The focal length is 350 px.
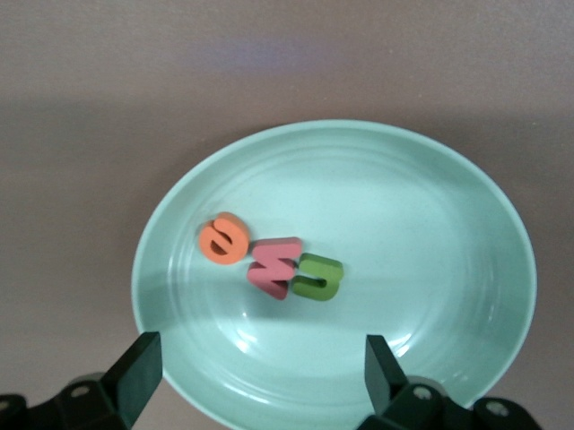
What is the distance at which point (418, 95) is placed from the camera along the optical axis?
15.6 centimetres

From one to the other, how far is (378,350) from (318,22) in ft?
0.446

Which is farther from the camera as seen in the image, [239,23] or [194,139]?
[194,139]

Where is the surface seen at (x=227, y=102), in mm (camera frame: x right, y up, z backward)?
(-29, 53, -161)

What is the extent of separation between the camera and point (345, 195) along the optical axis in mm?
169

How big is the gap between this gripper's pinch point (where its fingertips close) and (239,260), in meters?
0.045

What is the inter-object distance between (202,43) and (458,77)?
0.114 metres

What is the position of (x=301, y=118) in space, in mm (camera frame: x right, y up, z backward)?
(6, 46, -162)

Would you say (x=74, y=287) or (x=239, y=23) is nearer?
(x=239, y=23)

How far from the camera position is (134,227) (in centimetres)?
18.8

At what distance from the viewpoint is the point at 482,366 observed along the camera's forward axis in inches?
7.33

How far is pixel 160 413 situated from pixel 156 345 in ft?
0.453

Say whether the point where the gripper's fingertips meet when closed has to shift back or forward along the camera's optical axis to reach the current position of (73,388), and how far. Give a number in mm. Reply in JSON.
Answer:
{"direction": "back", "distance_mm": 58}

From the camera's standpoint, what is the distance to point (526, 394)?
8.75 inches

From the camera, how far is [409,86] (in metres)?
0.155

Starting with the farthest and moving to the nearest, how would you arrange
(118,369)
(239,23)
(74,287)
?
1. (74,287)
2. (239,23)
3. (118,369)

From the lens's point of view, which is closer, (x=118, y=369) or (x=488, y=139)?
(x=118, y=369)

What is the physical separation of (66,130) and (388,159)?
15.5 centimetres

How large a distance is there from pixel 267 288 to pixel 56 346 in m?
0.153

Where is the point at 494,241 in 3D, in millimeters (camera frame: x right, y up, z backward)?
(97, -12, -163)

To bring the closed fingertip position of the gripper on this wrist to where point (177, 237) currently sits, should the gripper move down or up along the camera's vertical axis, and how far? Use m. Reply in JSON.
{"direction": "up", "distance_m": 0.049}

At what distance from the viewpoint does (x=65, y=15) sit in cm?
14.9

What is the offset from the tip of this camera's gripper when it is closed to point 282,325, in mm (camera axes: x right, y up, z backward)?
(7, -4, -40)

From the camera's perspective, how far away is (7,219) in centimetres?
19.0

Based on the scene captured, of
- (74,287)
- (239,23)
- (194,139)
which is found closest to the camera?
(239,23)

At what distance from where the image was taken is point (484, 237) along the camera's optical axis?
0.165m

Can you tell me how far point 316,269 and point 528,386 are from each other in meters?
0.166
